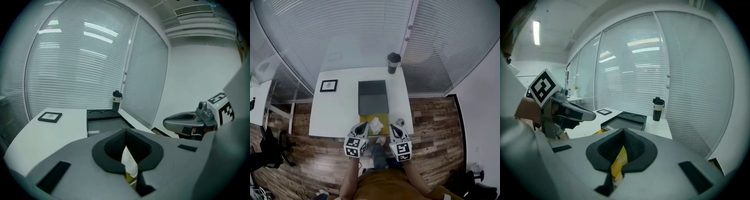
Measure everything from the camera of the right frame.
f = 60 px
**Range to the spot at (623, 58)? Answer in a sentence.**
The spot at (623, 58) is at a depth of 0.677 meters.

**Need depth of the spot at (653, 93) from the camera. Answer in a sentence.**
The scene depth at the spot at (653, 93) is 0.569 meters.

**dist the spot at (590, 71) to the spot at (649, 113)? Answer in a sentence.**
Going straight from the spot at (590, 71) to the spot at (649, 113) covers 1.267 meters.

